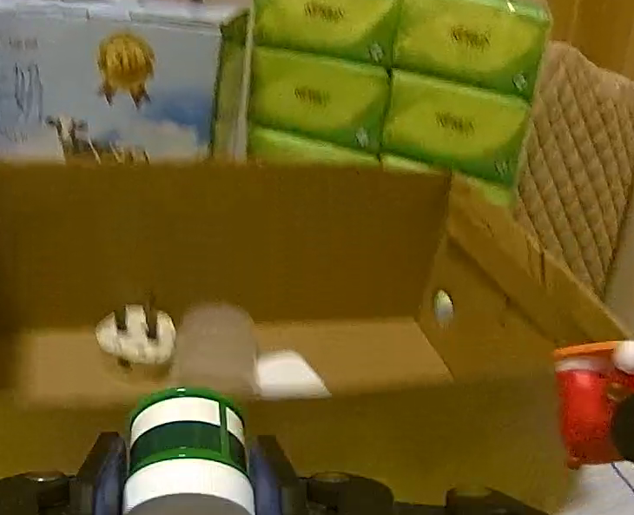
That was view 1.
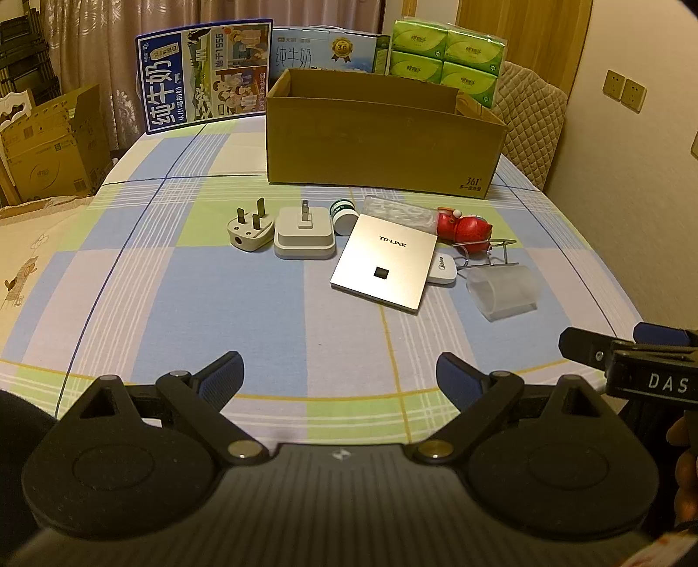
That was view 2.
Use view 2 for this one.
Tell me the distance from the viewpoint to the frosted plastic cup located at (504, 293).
29.2 cm
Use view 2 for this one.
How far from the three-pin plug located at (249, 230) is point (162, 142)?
38.7 cm
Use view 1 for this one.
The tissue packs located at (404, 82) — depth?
56.0 cm
